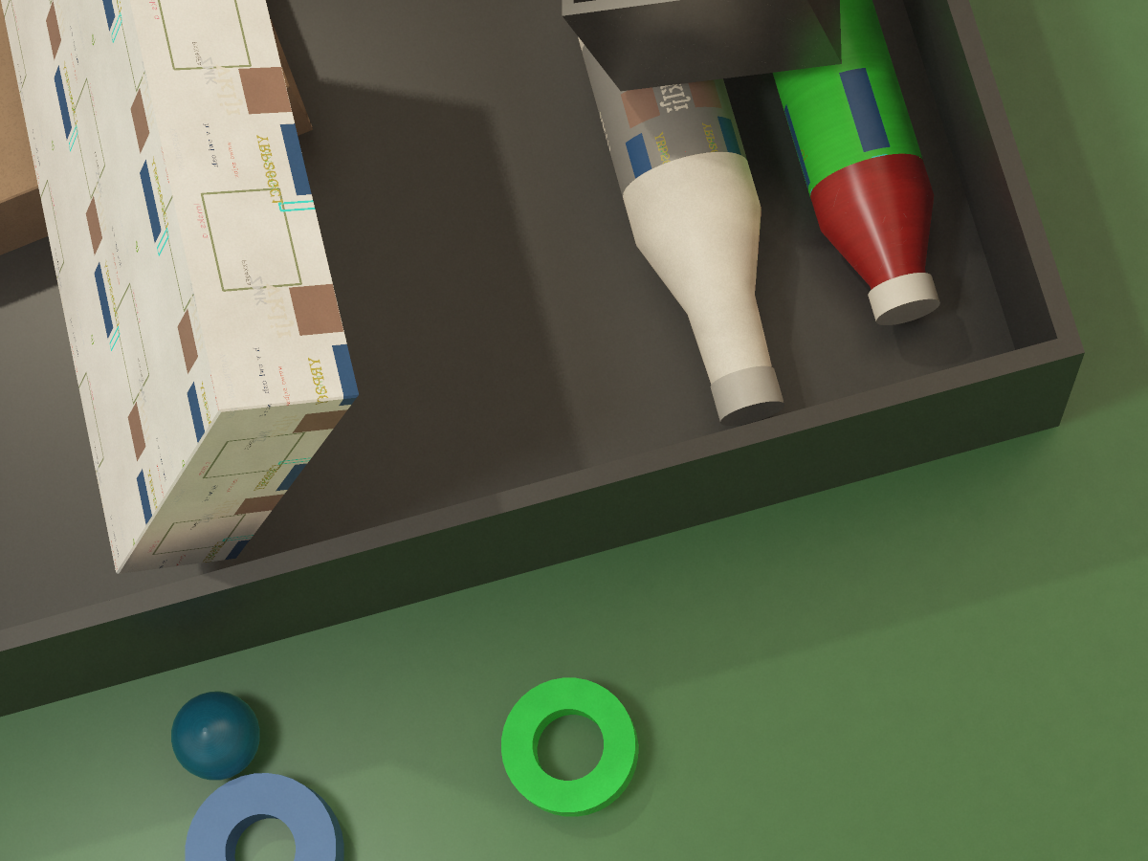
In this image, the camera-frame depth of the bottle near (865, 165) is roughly 1.110 m.
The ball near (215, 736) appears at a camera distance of 1.093 m.
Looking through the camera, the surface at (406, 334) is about 1.169 m away.
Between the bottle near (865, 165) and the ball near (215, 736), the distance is 0.386 m.
